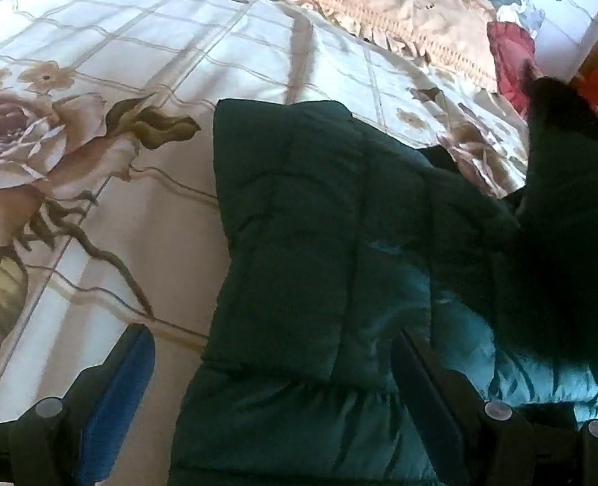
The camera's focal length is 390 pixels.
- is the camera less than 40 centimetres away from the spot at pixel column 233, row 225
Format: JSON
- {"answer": true}
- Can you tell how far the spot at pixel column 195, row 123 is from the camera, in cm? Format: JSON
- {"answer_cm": 28.5}
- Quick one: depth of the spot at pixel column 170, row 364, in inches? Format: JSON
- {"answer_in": 6.8}
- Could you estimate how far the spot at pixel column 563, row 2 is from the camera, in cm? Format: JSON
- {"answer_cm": 85.5}
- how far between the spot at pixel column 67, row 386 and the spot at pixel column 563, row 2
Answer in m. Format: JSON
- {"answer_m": 1.474}
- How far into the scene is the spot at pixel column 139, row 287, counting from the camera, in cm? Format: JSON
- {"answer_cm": 19.0}
